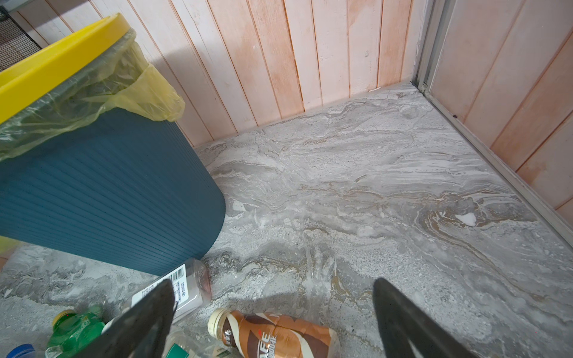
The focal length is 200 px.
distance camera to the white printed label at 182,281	0.300 m
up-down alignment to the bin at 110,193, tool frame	0.023 m down
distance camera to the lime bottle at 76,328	0.322 m
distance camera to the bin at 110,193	0.210 m
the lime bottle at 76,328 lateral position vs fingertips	0.312 m left
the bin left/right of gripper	left
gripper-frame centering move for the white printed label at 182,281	0.132 m left; 0.181 m down
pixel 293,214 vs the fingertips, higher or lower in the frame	higher
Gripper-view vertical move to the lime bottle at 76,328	down
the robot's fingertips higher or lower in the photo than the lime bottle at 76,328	higher
